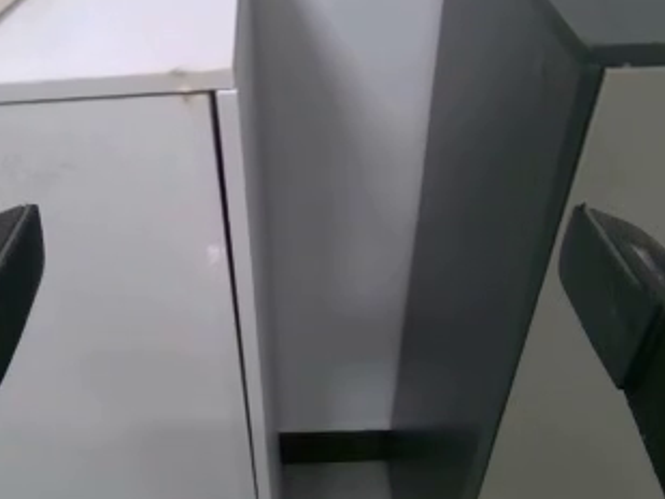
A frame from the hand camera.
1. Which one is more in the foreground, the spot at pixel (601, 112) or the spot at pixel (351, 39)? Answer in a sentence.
Of the spot at pixel (601, 112) and the spot at pixel (351, 39), the lower depth value goes to the spot at pixel (601, 112).
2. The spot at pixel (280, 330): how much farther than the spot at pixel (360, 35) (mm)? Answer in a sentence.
The spot at pixel (280, 330) is more remote from the camera than the spot at pixel (360, 35) by 219 mm.
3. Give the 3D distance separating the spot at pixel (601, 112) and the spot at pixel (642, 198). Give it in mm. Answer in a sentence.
The direct distance between the spot at pixel (601, 112) and the spot at pixel (642, 198) works out to 61 mm.
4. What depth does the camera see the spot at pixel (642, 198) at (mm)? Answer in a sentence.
The depth at the spot at pixel (642, 198) is 386 mm.
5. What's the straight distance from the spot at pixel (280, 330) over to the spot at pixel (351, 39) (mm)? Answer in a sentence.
The 3D distance between the spot at pixel (280, 330) and the spot at pixel (351, 39) comes to 351 mm.
